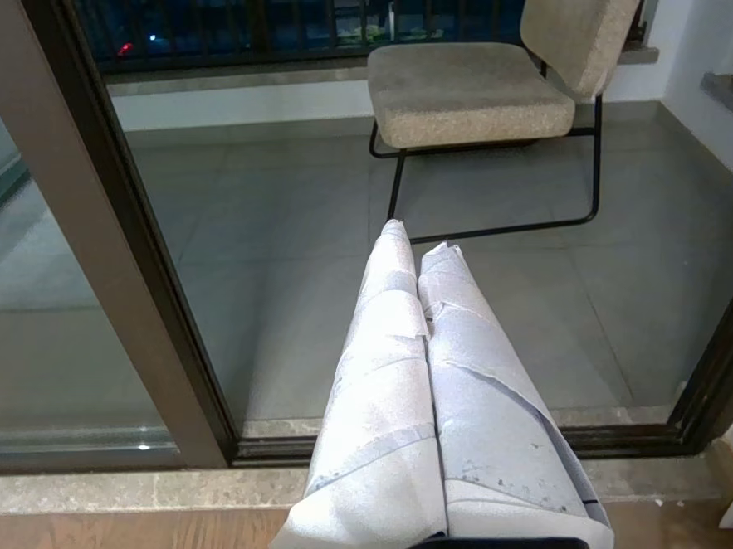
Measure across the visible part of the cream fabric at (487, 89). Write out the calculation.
True size ≈ 52.3 cm
Endpoints: (371, 99), (552, 85)
Size in the image = √((552 - 371)² + (99 - 85)²) = 182 px
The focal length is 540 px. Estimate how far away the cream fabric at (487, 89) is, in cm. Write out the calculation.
Depth = focal length · true size / size in the image = 540 · 52.3 / 182 = 155.2 cm
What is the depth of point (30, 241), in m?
1.717
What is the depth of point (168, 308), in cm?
84.9
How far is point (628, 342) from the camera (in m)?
1.356
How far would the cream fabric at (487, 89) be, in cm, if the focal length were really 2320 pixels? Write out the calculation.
Depth = focal length · true size / size in the image = 2320 · 52.3 / 182 = 666.7 cm
